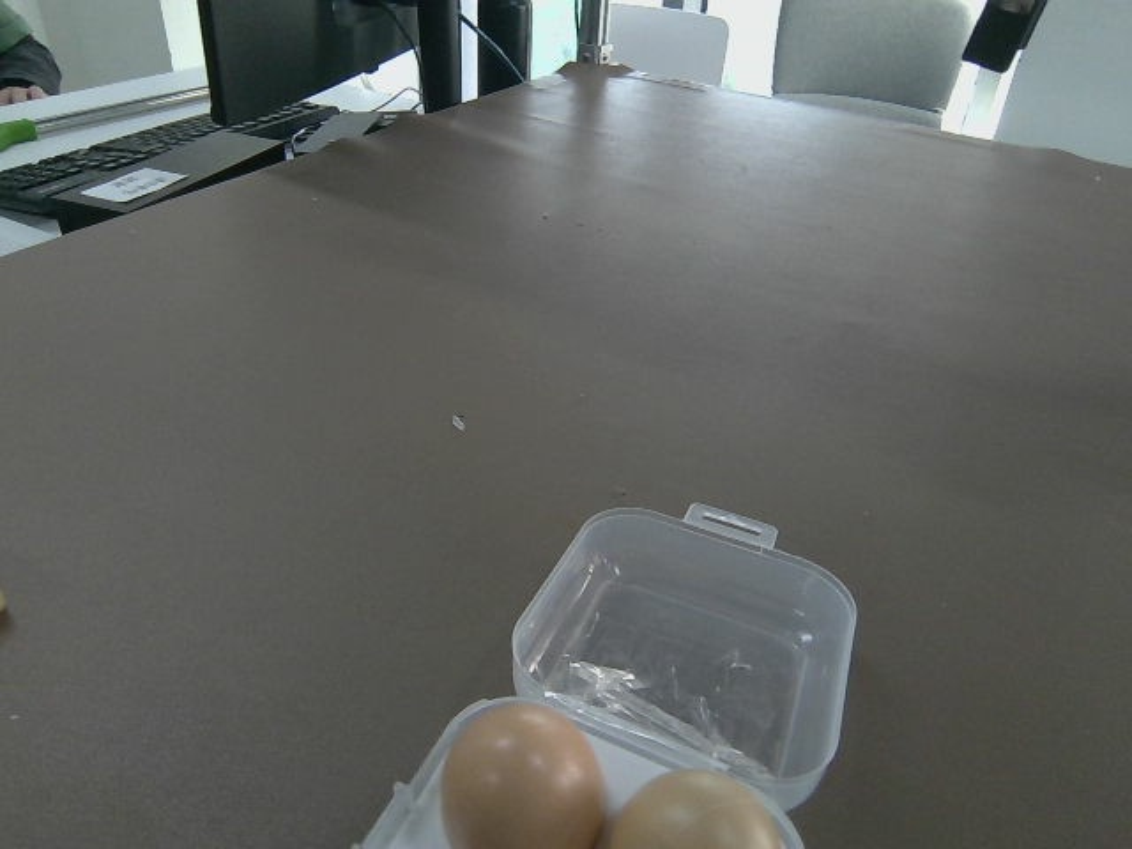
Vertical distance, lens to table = 23.9 cm
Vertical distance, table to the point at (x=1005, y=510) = 0.0 cm
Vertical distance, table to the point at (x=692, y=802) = 6.2 cm
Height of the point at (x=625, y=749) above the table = 3.3 cm
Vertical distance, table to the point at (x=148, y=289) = 0.0 cm
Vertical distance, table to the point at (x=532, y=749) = 6.3 cm
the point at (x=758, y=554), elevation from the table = 2.6 cm
